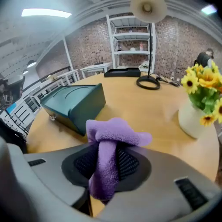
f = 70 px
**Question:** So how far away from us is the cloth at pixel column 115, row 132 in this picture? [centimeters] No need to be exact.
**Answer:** 8 cm.

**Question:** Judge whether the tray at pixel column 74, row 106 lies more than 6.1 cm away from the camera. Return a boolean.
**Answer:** True

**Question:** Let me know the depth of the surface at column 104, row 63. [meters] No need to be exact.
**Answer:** 1.69 m.

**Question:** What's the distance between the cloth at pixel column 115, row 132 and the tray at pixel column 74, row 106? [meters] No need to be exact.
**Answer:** 0.10 m.

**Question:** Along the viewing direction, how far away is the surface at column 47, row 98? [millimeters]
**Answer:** 212 mm.

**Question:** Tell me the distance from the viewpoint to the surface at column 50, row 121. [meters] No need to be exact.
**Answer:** 0.21 m.

